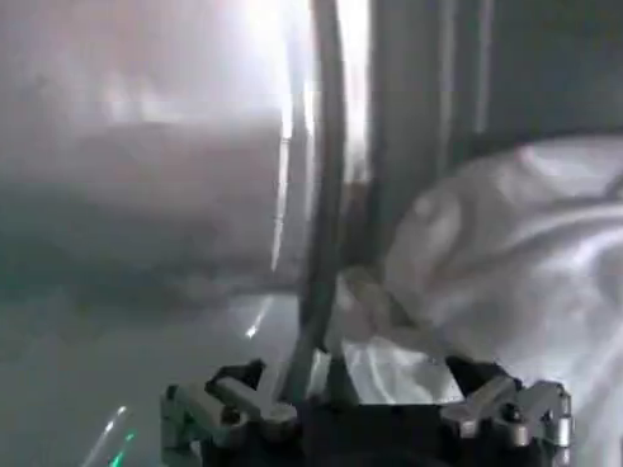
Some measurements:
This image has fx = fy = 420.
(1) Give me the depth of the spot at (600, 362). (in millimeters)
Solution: 188 millimeters
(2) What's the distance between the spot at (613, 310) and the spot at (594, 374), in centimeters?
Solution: 3.2 centimeters
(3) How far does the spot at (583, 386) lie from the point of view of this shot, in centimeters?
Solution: 18.8 centimeters
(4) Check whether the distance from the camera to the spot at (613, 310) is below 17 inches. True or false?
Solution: True
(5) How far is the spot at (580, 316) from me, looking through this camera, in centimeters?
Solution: 19.3 centimeters
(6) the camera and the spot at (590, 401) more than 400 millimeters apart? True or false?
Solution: False
